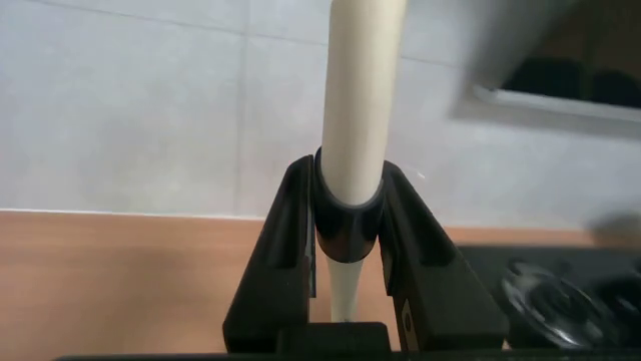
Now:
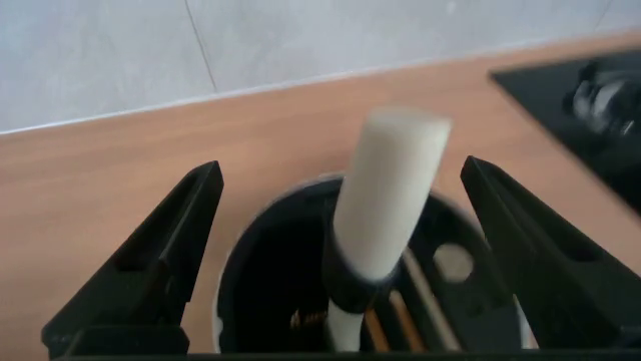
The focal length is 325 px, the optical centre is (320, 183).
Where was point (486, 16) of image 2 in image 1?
[447, 193]
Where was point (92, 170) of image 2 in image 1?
[115, 265]
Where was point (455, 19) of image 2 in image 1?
[425, 191]
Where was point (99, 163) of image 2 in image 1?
[121, 259]
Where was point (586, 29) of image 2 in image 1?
[515, 213]
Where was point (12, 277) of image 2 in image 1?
out of view
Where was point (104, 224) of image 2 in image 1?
[122, 322]
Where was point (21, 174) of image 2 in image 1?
[47, 256]
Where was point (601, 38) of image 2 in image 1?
[525, 223]
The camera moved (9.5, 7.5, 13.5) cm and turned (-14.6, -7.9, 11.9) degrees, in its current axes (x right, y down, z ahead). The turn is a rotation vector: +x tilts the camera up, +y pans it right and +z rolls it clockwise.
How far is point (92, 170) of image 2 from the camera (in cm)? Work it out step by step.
In image 1: (115, 265)
Lens distortion: small
With the camera's turn undone = (115, 265) rotated by (14.6, 7.9, -11.9) degrees = (190, 210)
Parallax in x = 190 - 92 = 98 px
Pixels from centre = 190 - 320 = -130 px
Depth = (focal length · move right - pixels from centre · move ahead) / parallax = (325 · 9.5 - (-130) · 13.5) / 98 = (3087.5 - (-1755)) / 98 = 4842.5 / 98 = 49.4 cm
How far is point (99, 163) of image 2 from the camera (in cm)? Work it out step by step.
In image 1: (121, 259)
Lens distortion: small
With the camera's turn undone = (121, 259) rotated by (14.6, 7.9, -11.9) degrees = (193, 204)
Parallax in x = 193 - 99 = 94 px
Pixels from centre = 193 - 320 = -127 px
Depth = (focal length · move right - pixels from centre · move ahead) / parallax = (325 · 9.5 - (-127) · 13.5) / 94 = (3087.5 - (-1714.5)) / 94 = 4802 / 94 = 51.1 cm
